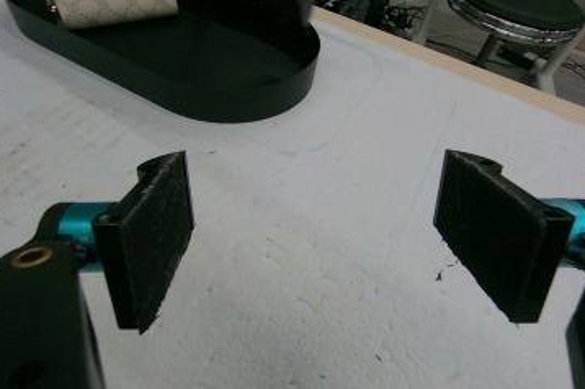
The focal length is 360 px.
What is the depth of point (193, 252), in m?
0.19
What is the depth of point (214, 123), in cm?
26.1
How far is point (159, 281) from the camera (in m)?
0.09
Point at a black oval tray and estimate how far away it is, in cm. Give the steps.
Pixel: (219, 66)
Edge pixels: (24, 33), (311, 81)
Size in the image = √((311 − 24)² + (81 − 33)²) = 291 px
Physical size ≈ 24.4 cm
Distance = focal length × physical size ÷ size in the image = 360 × 24.4 ÷ 291 = 30.2 cm
